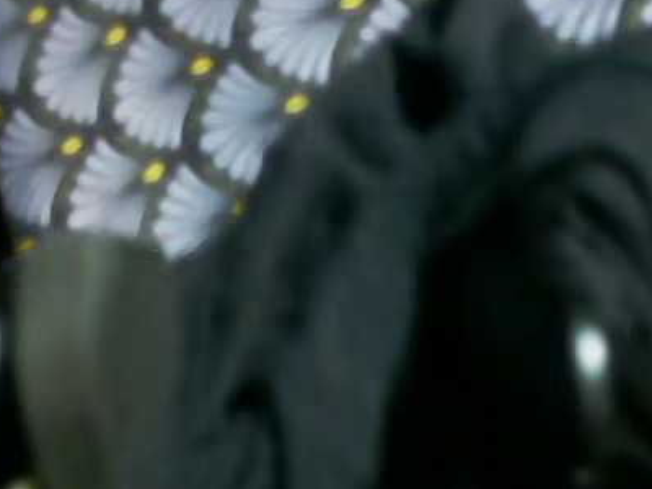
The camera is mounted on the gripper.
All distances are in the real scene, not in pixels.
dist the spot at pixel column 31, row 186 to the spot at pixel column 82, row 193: 1.4 centimetres.
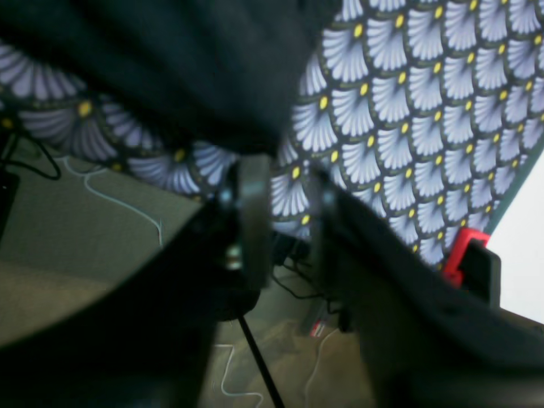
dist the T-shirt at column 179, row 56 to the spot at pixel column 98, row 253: 94.6 centimetres.
